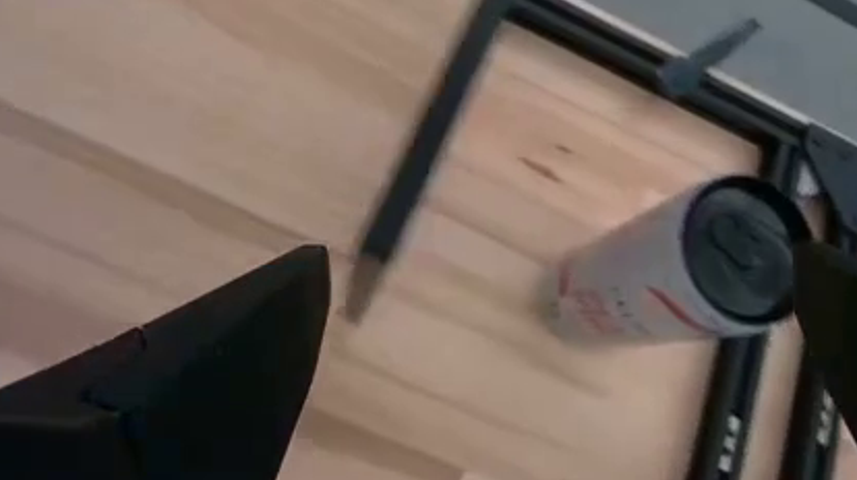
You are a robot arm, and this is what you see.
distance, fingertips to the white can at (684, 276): 14 centimeters
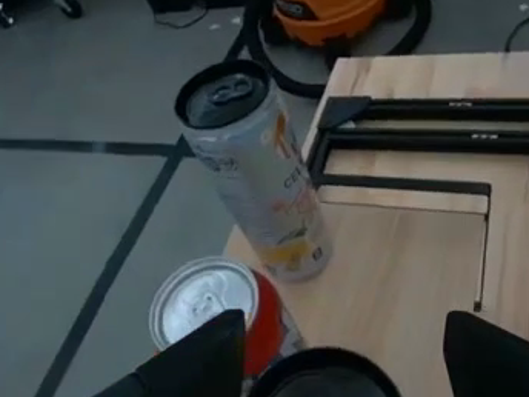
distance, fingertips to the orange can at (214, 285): 14 centimeters
